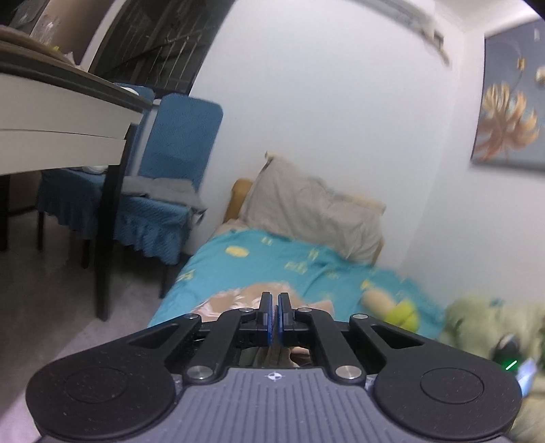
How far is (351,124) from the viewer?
4.060 feet

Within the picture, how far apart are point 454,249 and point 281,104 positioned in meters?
1.157

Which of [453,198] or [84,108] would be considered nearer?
[84,108]

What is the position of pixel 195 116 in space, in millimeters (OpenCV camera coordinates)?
(-408, -633, 1176)

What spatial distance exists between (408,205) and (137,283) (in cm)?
151.9

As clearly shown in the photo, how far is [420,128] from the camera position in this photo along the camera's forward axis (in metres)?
1.238

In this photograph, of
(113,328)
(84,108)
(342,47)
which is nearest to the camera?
(84,108)

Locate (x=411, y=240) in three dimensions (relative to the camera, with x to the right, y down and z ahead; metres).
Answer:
(0.846, 0.015, 1.414)

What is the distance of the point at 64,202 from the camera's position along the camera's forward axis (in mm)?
822

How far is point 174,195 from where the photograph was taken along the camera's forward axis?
3.379 feet

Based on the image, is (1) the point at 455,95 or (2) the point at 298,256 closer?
(2) the point at 298,256

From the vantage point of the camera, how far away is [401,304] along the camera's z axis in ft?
2.043

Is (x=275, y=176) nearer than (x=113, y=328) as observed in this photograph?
No

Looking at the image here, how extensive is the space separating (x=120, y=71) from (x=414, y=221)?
2.082 meters

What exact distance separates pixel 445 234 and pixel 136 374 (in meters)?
1.444

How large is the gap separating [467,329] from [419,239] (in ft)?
3.412

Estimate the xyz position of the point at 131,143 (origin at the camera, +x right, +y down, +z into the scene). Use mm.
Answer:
(-408, -270, 617)

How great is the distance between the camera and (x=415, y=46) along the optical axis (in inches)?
43.10

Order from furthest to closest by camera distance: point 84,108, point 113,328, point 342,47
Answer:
point 342,47
point 113,328
point 84,108

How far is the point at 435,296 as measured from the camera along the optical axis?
1.086m

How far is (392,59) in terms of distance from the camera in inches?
44.47

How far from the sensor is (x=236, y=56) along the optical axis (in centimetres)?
112.7

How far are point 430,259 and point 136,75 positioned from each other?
6.748 ft
